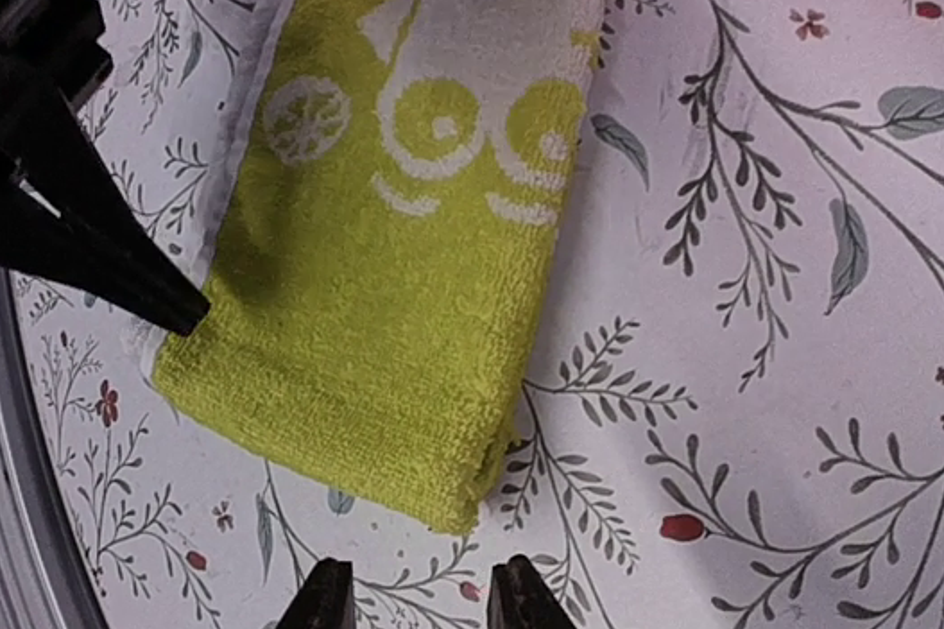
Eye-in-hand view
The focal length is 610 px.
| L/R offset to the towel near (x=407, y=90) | Left by 0.1 in. |
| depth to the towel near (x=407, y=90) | 6.7 in. |
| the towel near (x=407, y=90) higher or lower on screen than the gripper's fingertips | Higher. |
